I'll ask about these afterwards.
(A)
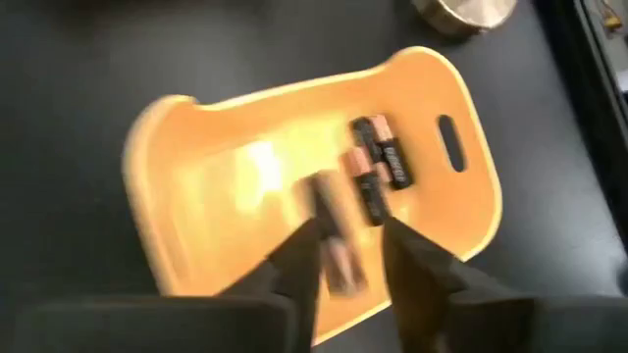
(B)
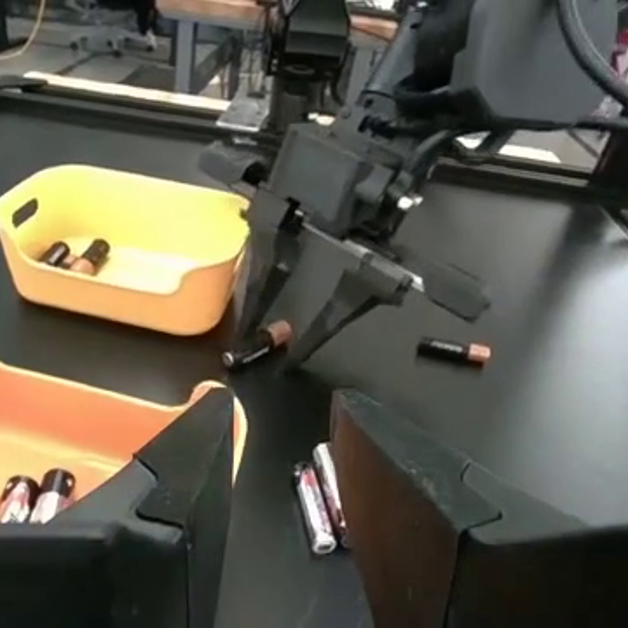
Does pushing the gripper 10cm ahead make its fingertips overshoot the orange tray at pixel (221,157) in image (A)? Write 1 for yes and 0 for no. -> 1
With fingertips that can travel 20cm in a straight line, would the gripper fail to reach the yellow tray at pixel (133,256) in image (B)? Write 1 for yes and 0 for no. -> 1
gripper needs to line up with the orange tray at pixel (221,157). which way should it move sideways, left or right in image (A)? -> left
